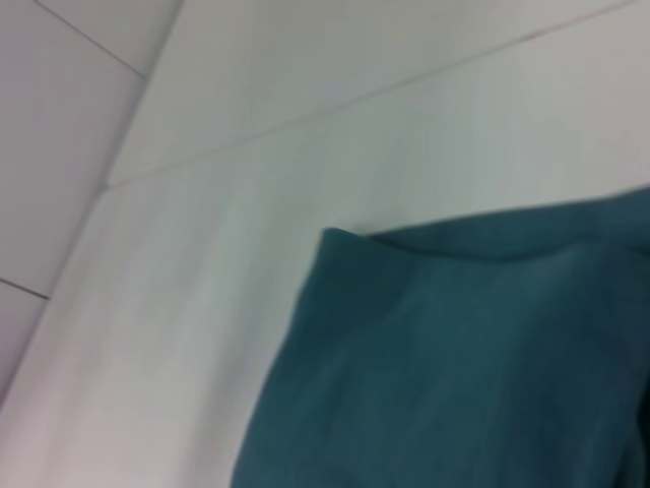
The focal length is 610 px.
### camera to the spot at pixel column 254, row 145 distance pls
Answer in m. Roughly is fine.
Maybe 0.65 m.

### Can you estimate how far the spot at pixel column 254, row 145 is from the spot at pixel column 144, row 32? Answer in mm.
Approximately 502 mm.

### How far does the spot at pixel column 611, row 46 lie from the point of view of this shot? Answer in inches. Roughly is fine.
Estimated at 15 in.

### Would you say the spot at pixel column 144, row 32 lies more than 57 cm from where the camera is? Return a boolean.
true

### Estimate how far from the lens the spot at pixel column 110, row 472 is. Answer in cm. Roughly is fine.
Around 56 cm.

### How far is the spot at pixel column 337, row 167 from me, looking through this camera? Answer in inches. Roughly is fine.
About 21 in from the camera.

